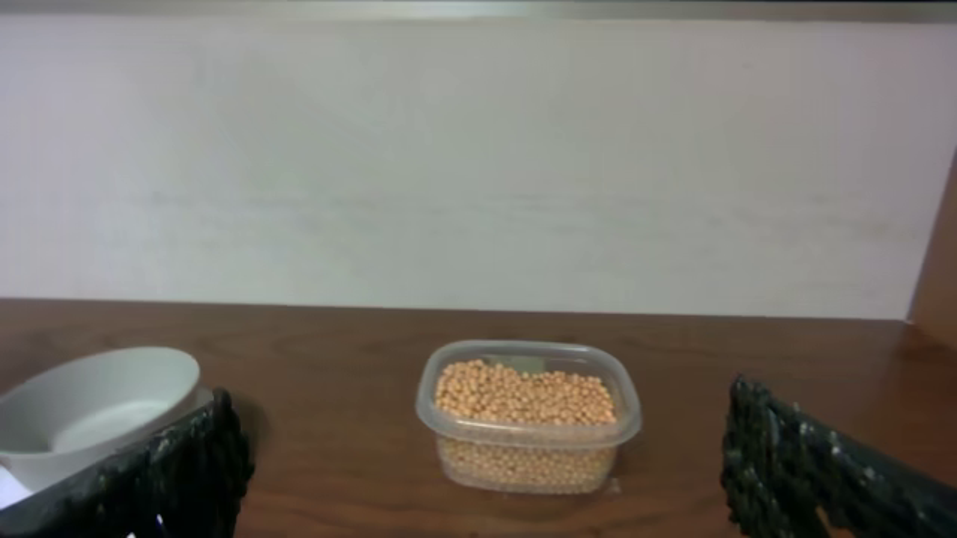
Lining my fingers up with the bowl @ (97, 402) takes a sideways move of 28.5 cm to the left.
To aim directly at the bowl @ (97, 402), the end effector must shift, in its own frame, down.
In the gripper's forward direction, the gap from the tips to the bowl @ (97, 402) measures 21.3 cm.
